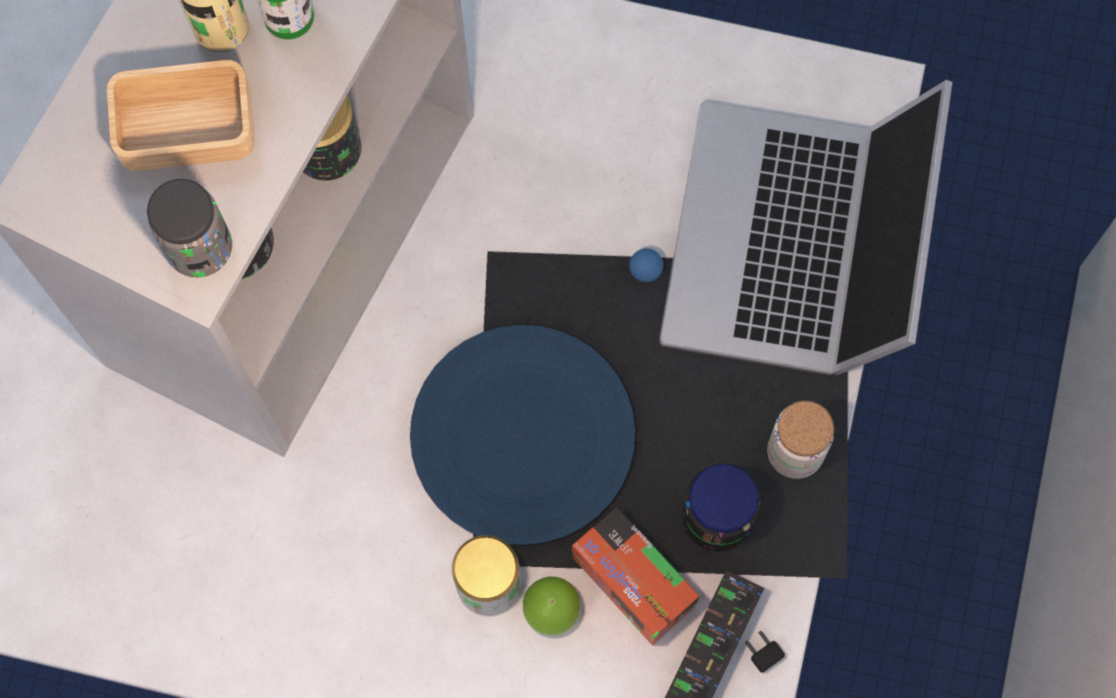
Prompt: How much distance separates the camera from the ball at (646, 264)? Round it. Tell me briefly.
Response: About 9 feet.

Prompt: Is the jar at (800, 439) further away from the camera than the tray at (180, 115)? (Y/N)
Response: Y

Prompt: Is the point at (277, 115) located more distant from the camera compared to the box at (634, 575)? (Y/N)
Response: N

